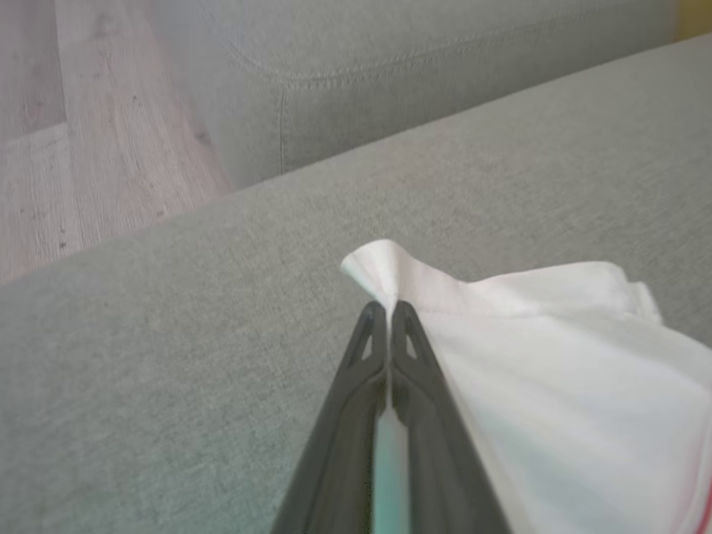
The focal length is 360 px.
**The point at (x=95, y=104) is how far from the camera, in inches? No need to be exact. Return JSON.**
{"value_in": 32}

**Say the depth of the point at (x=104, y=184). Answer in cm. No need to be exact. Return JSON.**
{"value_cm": 69}

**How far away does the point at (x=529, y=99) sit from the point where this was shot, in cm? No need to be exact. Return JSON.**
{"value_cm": 22}

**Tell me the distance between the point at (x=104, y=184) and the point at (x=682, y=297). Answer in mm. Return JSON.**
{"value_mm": 827}

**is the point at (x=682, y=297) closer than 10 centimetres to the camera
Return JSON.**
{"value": false}

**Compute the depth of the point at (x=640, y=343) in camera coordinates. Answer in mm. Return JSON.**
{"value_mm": 111}

